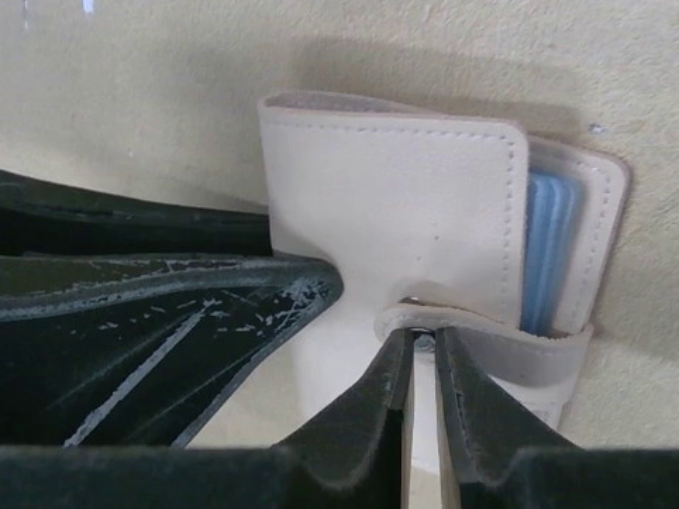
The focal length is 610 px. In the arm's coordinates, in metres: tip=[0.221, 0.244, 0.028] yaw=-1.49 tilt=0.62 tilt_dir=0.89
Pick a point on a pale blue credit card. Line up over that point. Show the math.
Pale blue credit card: pixel (552, 189)
Where the gripper would land: (440, 321)
Offset right in the picture ≈ 0.024 m
Offset up in the picture ≈ 0.037 m
Picture right, in the arm's axes = (cos(yaw), sin(yaw)) = (cos(-1.49), sin(-1.49)) = (0.081, -0.997)
Picture up, in the arm's axes = (-sin(yaw), cos(yaw)) = (0.997, 0.081)
Move = offset right × picture right + offset up × picture up = 0.024 × (0.081, -0.997) + 0.037 × (0.997, 0.081) = (0.039, -0.021) m
Target = tip + move = (0.221, 0.244) + (0.039, -0.021) = (0.260, 0.223) m
Length of the move = √(0.039² + (-0.021)²) = 0.044 m
Lined up already (within 0.02 m)? 0.044 ≥ 0.02, so no
